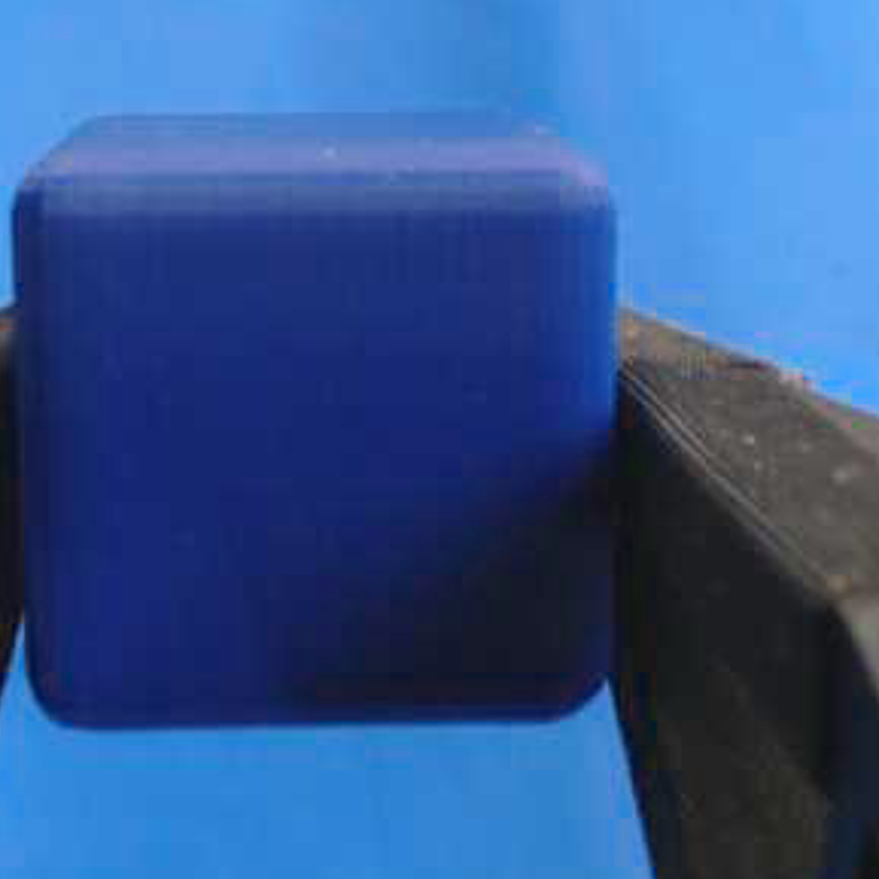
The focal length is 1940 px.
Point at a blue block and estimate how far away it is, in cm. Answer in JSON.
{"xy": [314, 412], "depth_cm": 13.4}
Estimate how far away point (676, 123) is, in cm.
49.8
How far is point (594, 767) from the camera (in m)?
0.390
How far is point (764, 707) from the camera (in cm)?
10.6
